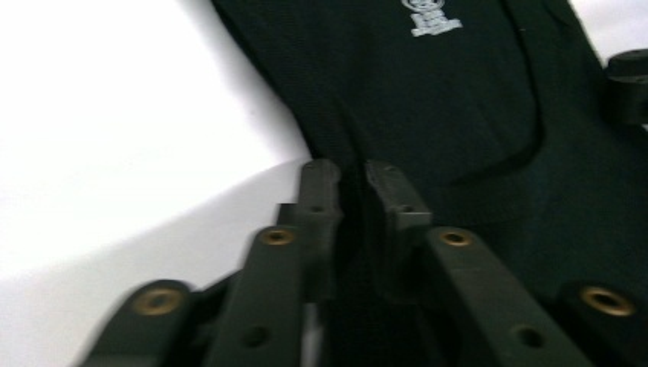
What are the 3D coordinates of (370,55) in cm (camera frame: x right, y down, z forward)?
(1.9, -5.1, 13.3)

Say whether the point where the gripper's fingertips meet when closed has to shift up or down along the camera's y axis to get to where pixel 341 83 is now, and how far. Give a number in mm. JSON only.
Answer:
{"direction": "up", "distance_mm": 40}

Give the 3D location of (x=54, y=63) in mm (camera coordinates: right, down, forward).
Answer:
(-82, -37, 100)

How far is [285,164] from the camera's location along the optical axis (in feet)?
0.345

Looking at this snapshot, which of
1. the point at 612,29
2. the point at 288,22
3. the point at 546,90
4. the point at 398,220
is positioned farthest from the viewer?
the point at 612,29

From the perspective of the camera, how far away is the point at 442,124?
0.455 ft

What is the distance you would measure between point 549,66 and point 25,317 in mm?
244

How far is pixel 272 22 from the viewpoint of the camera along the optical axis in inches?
4.67

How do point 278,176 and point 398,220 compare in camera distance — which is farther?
point 278,176

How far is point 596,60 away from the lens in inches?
7.72

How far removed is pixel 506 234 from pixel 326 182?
0.085 m

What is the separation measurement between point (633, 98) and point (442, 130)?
127 mm

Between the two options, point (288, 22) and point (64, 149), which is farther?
point (288, 22)

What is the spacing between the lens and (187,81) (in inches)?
4.46

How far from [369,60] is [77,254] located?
0.385 ft

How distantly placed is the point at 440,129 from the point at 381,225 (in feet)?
0.234

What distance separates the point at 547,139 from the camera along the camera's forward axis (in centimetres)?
16.6

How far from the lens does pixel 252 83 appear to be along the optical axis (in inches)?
4.26

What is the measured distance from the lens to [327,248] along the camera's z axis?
0.252ft

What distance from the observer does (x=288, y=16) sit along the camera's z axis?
0.125 metres

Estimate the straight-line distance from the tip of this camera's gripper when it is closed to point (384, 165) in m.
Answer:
0.015

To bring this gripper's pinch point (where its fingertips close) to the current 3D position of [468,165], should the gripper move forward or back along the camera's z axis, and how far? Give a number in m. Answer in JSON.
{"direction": "forward", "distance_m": 0.026}

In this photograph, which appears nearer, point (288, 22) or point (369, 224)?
point (369, 224)

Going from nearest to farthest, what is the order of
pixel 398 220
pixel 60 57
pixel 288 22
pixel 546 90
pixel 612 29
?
1. pixel 398 220
2. pixel 60 57
3. pixel 288 22
4. pixel 546 90
5. pixel 612 29

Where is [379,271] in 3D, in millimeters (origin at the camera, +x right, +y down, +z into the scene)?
(15, 23, 86)

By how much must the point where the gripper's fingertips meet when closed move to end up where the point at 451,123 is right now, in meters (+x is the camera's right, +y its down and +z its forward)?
(0.045, -0.028, 0.030)
